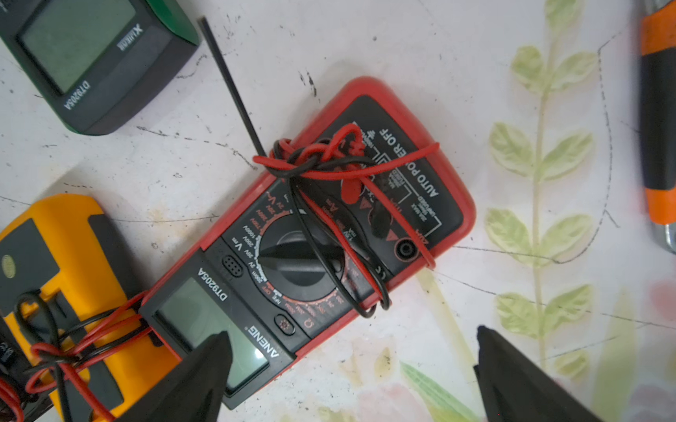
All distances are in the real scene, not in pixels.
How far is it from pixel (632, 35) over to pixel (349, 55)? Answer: The 3D distance between pixel (632, 35) and pixel (349, 55) comes to 14.0 centimetres.
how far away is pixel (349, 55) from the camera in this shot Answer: Measured from the camera, pixel (349, 55) is 14.1 centimetres away.
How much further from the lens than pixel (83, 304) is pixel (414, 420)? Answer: Along the depth axis, pixel (414, 420) lies beyond pixel (83, 304) by 3.1 centimetres.
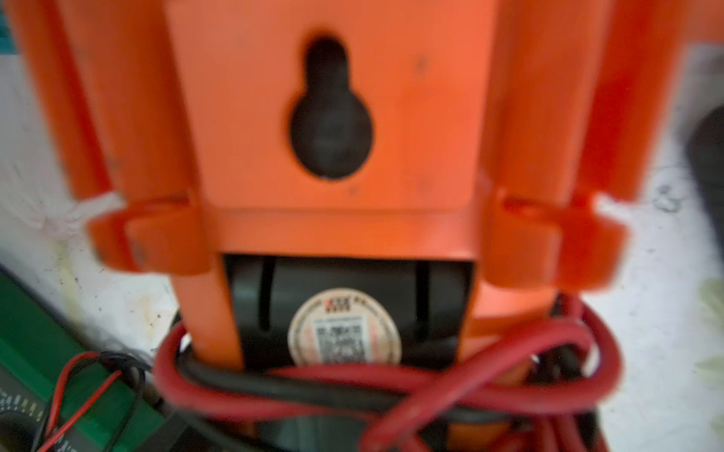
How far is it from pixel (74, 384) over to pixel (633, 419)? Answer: The 3D distance between pixel (74, 384) and pixel (633, 419) comes to 29.3 centimetres.
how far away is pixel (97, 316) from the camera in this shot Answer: Measured from the camera, pixel (97, 316) is 15.5 centimetres away.
